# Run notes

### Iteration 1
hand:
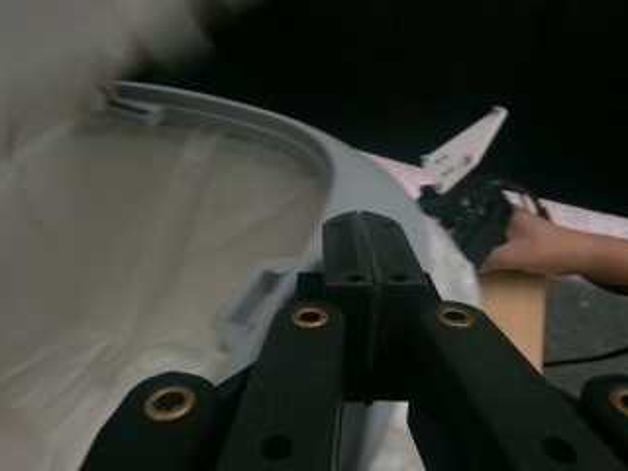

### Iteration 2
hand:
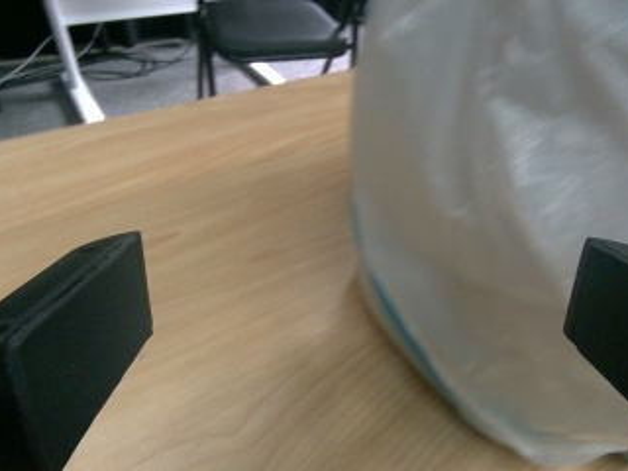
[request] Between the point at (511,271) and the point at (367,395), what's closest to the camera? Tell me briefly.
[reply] Going with the point at (511,271).
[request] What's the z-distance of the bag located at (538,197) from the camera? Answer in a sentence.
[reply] It's roughly 12.7 cm from the lens.
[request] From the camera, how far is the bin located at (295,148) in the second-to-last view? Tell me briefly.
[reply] Around 19.5 cm.
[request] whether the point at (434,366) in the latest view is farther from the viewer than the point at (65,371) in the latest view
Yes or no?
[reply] Yes.
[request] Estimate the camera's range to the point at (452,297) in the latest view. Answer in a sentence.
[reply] It's 18.2 cm away.
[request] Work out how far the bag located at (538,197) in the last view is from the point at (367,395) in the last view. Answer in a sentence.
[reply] They're about 16.5 cm apart.
